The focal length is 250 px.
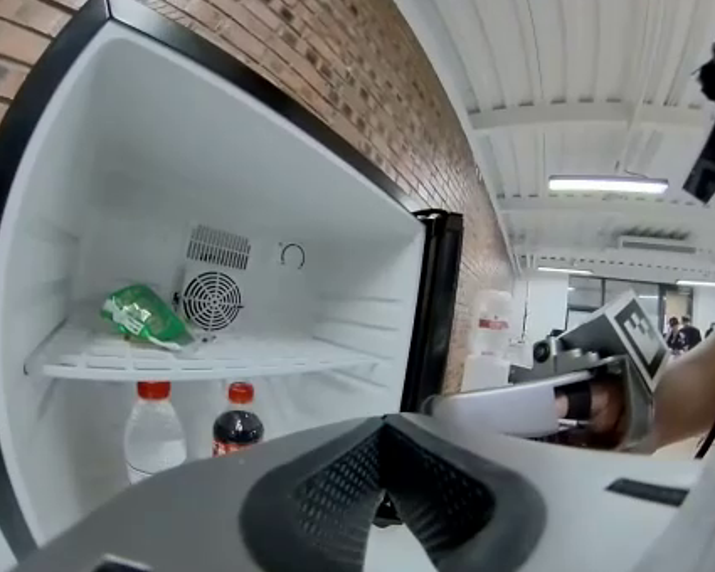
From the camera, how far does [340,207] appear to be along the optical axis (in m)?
0.302

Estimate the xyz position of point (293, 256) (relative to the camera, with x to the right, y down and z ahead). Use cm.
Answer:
(-10.9, -5.0, 42.8)

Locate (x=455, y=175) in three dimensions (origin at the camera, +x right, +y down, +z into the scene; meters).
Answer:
(0.611, -0.708, 1.477)

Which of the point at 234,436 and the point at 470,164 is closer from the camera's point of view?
the point at 234,436

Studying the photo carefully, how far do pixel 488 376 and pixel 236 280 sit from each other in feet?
5.510

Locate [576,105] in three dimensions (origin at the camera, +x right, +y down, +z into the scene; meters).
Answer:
(1.593, -1.376, 1.259)

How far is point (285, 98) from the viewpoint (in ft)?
0.535

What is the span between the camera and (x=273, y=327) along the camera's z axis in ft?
1.325

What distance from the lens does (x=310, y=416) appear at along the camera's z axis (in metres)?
0.407

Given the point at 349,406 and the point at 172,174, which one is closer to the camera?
the point at 172,174

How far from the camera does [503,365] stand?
153.9 centimetres

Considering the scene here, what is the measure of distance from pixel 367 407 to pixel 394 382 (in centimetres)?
6.0

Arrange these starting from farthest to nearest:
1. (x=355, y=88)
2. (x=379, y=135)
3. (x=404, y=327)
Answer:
1. (x=379, y=135)
2. (x=355, y=88)
3. (x=404, y=327)

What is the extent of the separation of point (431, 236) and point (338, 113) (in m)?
0.558

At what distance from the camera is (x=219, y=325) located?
33.2 centimetres

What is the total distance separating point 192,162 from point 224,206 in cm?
10.0

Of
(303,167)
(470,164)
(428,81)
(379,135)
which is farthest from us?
(470,164)

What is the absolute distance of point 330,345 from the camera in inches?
15.60

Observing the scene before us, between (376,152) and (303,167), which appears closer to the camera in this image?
(303,167)

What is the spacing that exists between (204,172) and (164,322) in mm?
157

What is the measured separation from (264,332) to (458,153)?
1674 millimetres

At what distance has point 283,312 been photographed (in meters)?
0.418

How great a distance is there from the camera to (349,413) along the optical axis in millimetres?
361
